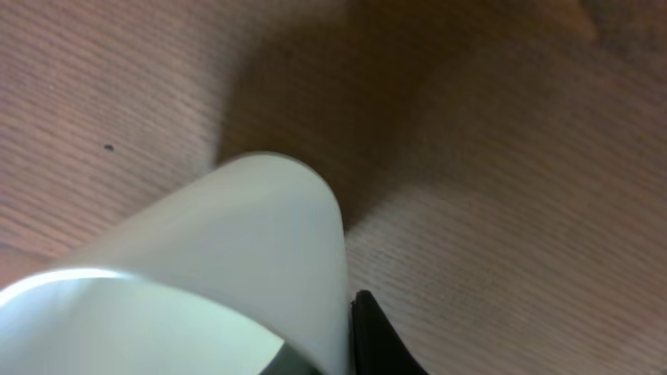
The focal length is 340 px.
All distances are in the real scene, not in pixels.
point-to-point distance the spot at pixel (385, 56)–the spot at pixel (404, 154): 1.4 in.
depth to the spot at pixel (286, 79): 4.7 in.
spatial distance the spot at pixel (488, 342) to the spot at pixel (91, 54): 8.2 in.
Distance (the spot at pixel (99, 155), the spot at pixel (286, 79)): 3.4 in.
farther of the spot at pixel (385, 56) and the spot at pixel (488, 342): The spot at pixel (488, 342).
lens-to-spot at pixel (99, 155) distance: 5.4 in.
